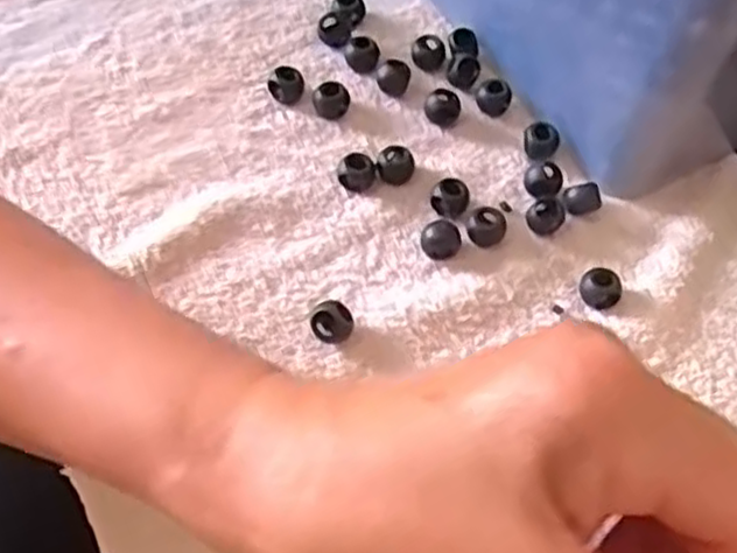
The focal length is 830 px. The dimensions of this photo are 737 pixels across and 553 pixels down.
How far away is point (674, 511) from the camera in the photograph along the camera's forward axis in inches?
6.69

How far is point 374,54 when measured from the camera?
0.373 meters

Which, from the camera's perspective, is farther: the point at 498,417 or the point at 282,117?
the point at 282,117

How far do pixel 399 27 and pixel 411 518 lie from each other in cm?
28.5

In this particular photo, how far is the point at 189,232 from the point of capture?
32.0 centimetres

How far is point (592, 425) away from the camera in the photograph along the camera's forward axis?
15.8cm

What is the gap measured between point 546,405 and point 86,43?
0.302 m

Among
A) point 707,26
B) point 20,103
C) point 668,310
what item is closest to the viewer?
point 707,26

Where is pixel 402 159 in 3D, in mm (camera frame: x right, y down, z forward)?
(14, -48, 337)

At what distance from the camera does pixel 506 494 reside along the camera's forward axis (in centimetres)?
16.0

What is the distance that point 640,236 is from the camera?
1.090 ft

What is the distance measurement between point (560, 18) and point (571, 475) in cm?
20.8

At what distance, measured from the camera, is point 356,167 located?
1.100 feet

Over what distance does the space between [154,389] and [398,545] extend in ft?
0.222

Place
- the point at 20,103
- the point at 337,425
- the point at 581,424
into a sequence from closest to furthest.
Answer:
the point at 581,424 < the point at 337,425 < the point at 20,103

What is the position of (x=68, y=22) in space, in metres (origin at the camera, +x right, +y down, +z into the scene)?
(-0.137, -0.116, 0.384)

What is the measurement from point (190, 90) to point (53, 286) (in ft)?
0.561

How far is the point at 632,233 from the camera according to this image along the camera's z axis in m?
0.332

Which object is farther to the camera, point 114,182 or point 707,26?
point 114,182

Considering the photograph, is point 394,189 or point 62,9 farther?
point 62,9

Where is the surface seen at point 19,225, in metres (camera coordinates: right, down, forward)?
(-0.097, -0.014, 0.236)

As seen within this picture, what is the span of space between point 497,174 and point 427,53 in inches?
2.82

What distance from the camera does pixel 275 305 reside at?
0.308m
